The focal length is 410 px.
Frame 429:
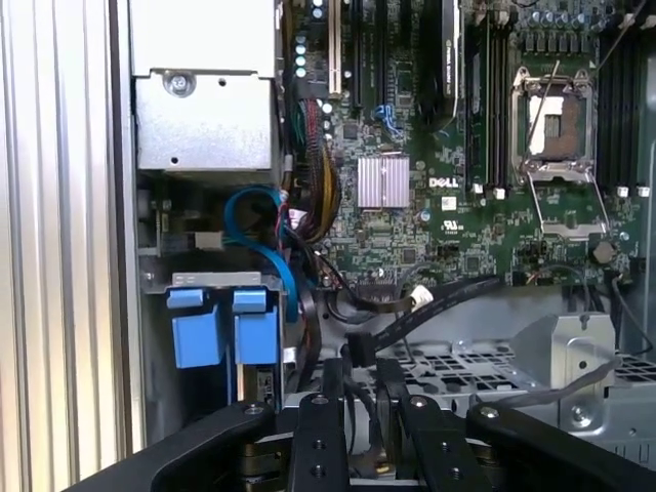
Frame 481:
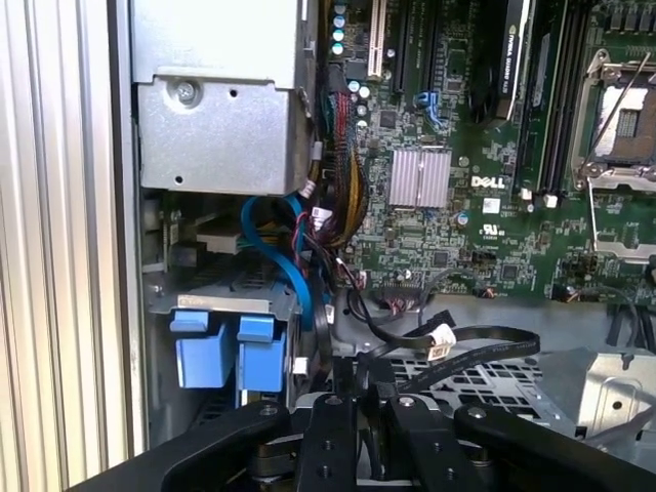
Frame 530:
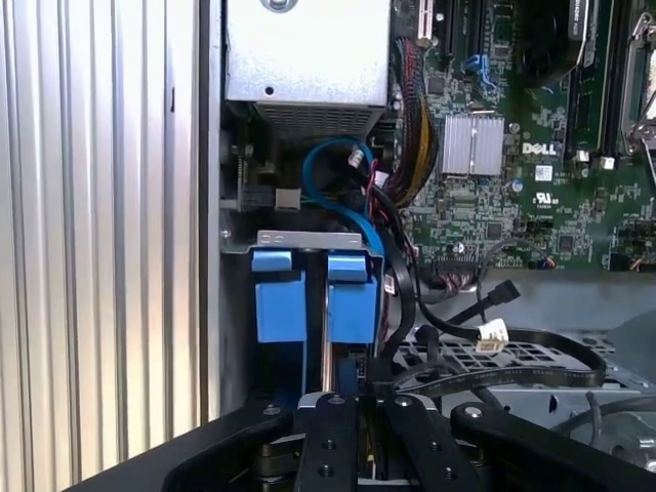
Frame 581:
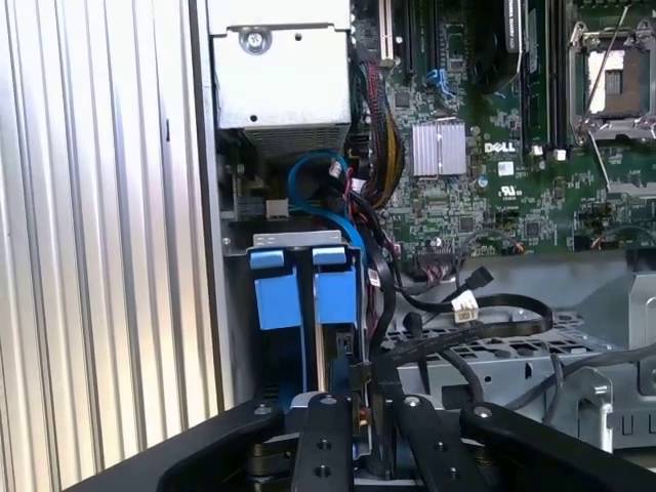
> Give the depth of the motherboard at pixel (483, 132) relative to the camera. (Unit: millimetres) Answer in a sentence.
The motherboard at pixel (483, 132) is at a depth of 339 mm.
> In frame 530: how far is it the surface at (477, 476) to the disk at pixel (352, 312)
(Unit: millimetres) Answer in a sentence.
The Euclidean distance from the surface at (477, 476) to the disk at pixel (352, 312) measures 101 mm.
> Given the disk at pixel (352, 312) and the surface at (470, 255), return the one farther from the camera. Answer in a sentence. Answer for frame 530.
Measured from the camera, the farther of the disk at pixel (352, 312) and the surface at (470, 255) is the surface at (470, 255).
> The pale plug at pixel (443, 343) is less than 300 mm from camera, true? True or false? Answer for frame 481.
True
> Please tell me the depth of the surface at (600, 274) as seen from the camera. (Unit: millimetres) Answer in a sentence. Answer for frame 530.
Relative to the camera, the surface at (600, 274) sits at a depth of 330 mm.
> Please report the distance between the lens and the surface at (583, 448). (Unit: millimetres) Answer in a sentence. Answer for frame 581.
By my estimate, the surface at (583, 448) is 88 mm from the camera.
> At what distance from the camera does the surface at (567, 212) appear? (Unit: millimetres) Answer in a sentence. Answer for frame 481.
The image puts the surface at (567, 212) at a depth of 319 mm.
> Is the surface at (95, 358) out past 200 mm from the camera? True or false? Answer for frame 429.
True
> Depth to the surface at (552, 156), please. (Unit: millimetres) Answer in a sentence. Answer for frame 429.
The range from the camera to the surface at (552, 156) is 356 mm.
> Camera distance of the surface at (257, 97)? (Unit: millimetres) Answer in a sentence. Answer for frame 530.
The depth at the surface at (257, 97) is 156 mm.
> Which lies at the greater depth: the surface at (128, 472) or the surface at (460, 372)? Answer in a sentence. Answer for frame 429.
Of the surface at (128, 472) and the surface at (460, 372), the one with the larger depth is the surface at (460, 372).
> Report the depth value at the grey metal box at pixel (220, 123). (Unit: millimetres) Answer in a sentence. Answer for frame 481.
Relative to the camera, the grey metal box at pixel (220, 123) sits at a depth of 169 mm.
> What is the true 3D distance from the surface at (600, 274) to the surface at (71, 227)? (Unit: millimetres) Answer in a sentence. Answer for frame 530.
A string stretched from the surface at (600, 274) to the surface at (71, 227) would measure 430 mm.
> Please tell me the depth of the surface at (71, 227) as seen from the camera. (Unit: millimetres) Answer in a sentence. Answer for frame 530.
From the lens, the surface at (71, 227) is about 320 mm away.
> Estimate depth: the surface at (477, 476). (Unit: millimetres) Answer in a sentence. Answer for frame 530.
The surface at (477, 476) is at a depth of 78 mm.
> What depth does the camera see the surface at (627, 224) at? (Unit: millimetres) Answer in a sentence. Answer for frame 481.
Measured from the camera, the surface at (627, 224) is 321 mm away.
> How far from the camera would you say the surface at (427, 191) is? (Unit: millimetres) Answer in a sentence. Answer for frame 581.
The depth at the surface at (427, 191) is 341 mm.
